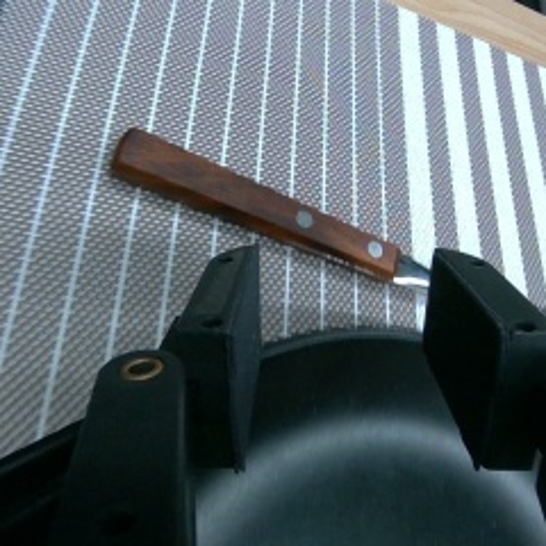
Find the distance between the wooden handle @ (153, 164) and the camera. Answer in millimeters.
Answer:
150 millimeters
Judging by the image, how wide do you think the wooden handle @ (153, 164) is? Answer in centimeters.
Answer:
1.5 centimeters
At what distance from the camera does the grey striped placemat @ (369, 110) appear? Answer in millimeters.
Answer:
208 millimeters
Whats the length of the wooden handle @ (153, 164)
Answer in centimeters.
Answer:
9.7 centimeters
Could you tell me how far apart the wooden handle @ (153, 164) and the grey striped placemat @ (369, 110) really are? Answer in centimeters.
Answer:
10.0 centimeters
